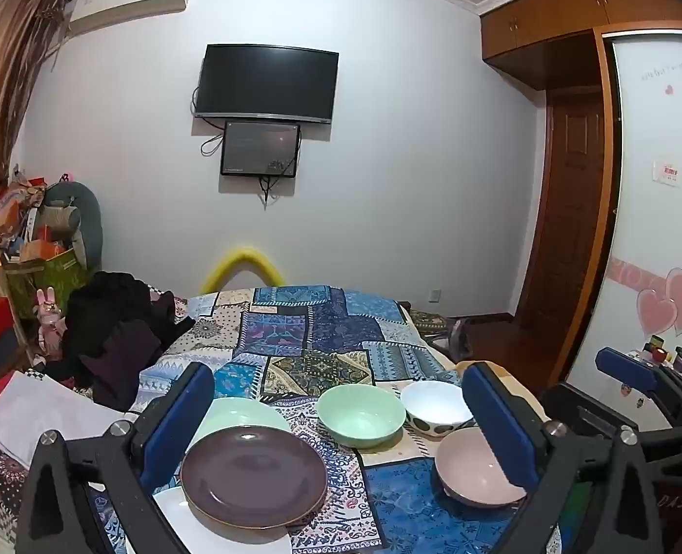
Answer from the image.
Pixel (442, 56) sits 1.490 meters from the camera.
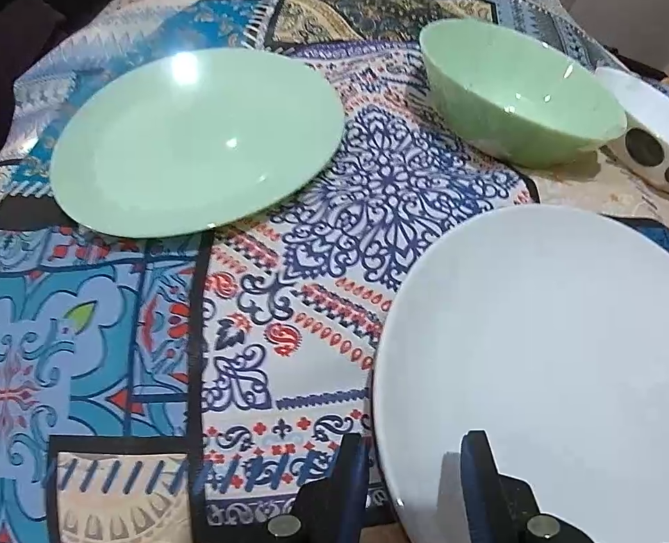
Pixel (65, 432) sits 0.142 meters from the camera.
